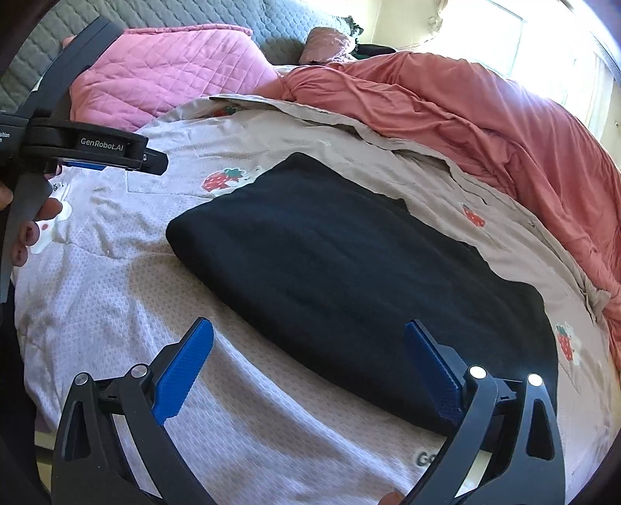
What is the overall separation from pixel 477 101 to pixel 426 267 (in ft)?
1.78

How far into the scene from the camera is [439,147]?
48.0cm

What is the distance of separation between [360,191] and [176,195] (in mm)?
227

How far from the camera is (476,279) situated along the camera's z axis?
229mm

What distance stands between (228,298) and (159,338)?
0.06m

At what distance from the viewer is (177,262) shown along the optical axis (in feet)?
0.60

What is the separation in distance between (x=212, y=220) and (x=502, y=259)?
40.9 centimetres

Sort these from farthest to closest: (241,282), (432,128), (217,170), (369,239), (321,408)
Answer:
(432,128) > (217,170) > (369,239) > (241,282) > (321,408)

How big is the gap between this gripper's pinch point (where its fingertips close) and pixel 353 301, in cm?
4.8

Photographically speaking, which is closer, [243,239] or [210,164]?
[243,239]

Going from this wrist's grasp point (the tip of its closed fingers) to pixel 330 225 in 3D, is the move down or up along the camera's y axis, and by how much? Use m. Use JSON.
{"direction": "up", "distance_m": 0.065}

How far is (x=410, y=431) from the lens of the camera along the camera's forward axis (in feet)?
0.39

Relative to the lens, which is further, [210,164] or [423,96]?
[423,96]

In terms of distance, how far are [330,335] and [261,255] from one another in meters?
0.08

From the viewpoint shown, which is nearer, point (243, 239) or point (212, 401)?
point (212, 401)

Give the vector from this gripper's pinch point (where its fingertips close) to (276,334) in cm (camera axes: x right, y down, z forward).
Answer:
(-2.1, 1.4, 1.6)

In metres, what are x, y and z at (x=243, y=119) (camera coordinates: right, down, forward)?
(-0.142, -0.296, 0.444)

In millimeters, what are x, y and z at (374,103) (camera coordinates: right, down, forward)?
(163, -374, 482)

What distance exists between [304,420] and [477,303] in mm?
198

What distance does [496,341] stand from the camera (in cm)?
16.5

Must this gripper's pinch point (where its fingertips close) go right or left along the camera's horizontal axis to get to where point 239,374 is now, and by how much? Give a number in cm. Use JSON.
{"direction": "left", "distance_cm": 4.4}

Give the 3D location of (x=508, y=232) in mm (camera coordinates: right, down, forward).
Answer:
(397, -45, 348)

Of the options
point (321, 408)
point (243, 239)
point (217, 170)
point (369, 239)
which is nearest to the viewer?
point (321, 408)

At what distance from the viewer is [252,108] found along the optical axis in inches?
18.32

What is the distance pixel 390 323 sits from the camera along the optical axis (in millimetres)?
157

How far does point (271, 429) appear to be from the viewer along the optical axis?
0.365 feet

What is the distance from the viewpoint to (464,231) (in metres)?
0.31
